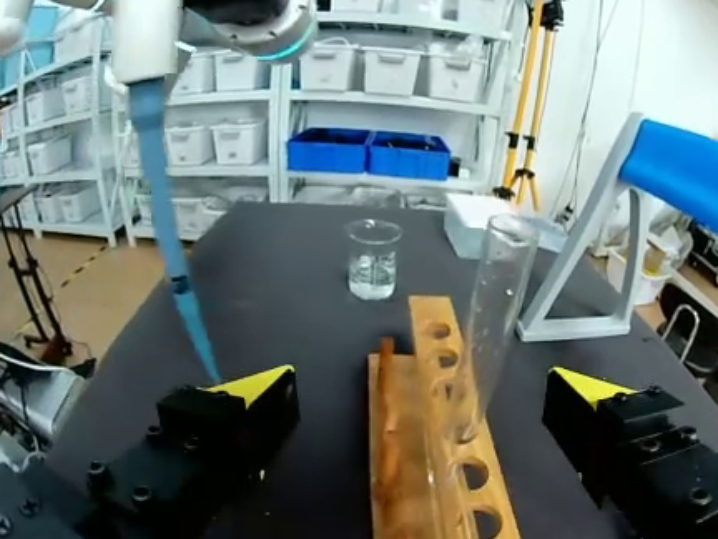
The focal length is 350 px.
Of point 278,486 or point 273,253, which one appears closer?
point 278,486

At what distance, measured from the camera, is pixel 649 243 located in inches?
63.53

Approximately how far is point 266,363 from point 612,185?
38.6 centimetres

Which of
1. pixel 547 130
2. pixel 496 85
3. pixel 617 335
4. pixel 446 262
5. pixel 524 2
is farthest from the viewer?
pixel 547 130

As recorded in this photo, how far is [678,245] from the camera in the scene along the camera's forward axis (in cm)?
188.3

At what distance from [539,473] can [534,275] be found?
1.134 ft

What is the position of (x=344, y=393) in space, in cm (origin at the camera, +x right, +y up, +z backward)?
(-1.6, -11.3, -31.0)

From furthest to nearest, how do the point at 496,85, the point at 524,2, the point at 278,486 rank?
the point at 496,85
the point at 524,2
the point at 278,486

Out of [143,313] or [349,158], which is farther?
[349,158]

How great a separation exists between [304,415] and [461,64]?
1.660 m

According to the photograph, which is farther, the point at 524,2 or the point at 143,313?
the point at 524,2

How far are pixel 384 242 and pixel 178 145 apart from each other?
1.913 meters

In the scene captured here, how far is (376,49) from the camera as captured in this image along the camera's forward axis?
138.8cm

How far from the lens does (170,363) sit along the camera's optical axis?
12.70 inches

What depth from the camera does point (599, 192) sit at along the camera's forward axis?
279mm

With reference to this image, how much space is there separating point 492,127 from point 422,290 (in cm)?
191.7

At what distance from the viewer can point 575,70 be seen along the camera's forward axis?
5.991 feet

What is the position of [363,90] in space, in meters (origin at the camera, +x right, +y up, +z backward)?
(-0.007, 0.912, -1.642)

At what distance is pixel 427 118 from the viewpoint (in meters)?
2.117

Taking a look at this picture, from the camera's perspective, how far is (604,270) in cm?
208.0

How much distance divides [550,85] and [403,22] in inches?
48.63

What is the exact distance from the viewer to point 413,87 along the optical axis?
1516mm

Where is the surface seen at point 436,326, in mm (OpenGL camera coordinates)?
(59, -45, -264)
